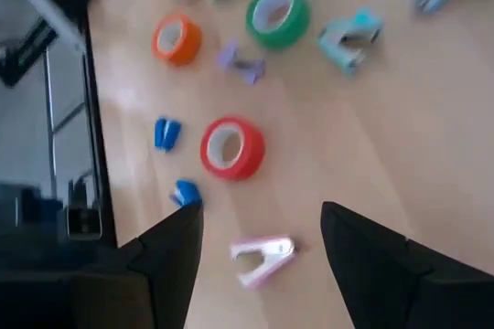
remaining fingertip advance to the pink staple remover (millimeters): 117
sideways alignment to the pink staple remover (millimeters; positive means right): +22
